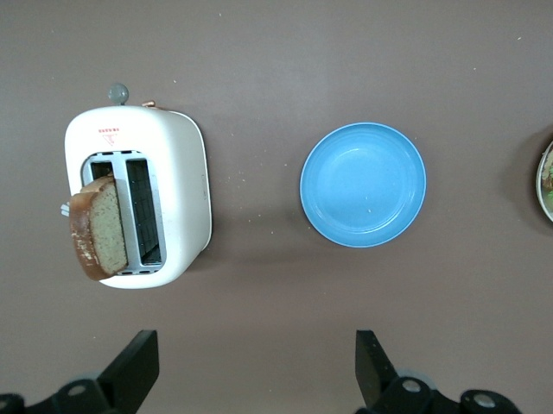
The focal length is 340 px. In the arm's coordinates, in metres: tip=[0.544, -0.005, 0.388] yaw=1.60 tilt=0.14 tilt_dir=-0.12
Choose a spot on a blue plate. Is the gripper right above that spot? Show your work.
Blue plate: at (364, 176)
Spot straight below the gripper: (278, 192)
Offset right in the picture ≈ 0.140 m
Offset up in the picture ≈ 0.026 m
Picture right, in the arm's axes = (cos(yaw), sin(yaw)) = (cos(1.60), sin(1.60)) = (-0.029, 1.000)
Picture up, in the arm's axes = (-sin(yaw), cos(yaw)) = (-1.000, -0.029)
Move = offset right × picture right + offset up × picture up = 0.140 × (-0.029, 1.000) + 0.026 × (-1.000, -0.029) = (-0.030, 0.139) m
Target = tip + move = (0.544, -0.005) + (-0.030, 0.139) = (0.514, 0.134) m
Distance to move = √((-0.030)² + 0.139²) = 0.142 m
Lined up (within 0.02 m)? 0.142 ≥ 0.02, so no
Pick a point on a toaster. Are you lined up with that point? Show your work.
Toaster: at (150, 147)
Spot straight below the gripper: (278, 192)
Offset right in the picture ≈ -0.140 m
Offset up in the picture ≈ 0.084 m
Picture right, in the arm's axes = (cos(yaw), sin(yaw)) = (cos(1.60), sin(1.60)) = (-0.029, 1.000)
Picture up, in the arm's axes = (-sin(yaw), cos(yaw)) = (-1.000, -0.029)
Move = offset right × picture right + offset up × picture up = -0.140 × (-0.029, 1.000) + 0.084 × (-1.000, -0.029) = (-0.080, -0.142) m
Target = tip + move = (0.544, -0.005) + (-0.080, -0.142) = (0.464, -0.147) m
Distance to move = √((-0.080)² + (-0.142)²) = 0.163 m
Lined up (within 0.02 m)? 0.163 ≥ 0.02, so no
